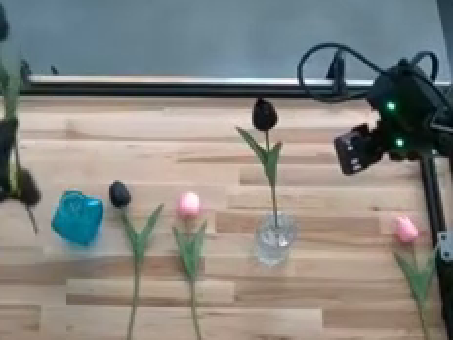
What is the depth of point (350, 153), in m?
0.848
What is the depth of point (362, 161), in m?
0.853
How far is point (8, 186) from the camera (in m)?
0.702
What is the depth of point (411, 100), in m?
0.741
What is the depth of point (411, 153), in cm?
82.2
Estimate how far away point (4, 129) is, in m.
0.771
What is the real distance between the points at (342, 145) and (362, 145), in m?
0.028
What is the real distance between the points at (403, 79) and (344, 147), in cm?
13.6
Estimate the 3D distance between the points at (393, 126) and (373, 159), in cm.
5.5
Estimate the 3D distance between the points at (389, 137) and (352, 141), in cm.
5.1
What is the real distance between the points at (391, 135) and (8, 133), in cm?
50.5
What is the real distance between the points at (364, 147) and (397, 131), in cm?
4.8
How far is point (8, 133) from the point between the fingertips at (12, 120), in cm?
2.6
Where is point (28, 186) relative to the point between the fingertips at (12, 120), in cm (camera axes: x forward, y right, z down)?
-9.3, 4.2, 8.5
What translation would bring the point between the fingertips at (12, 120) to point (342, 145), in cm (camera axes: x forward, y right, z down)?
5.6, 43.4, 2.8
